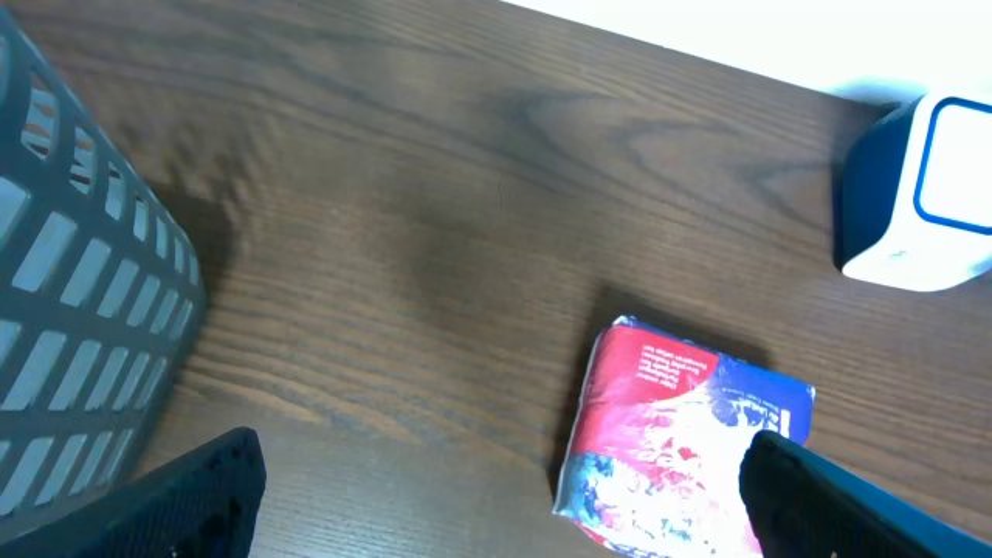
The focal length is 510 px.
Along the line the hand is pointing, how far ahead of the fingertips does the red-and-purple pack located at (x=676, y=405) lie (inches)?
6.0in.
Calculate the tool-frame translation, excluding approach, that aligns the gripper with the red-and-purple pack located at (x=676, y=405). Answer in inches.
3.9in right and 4.5in down.
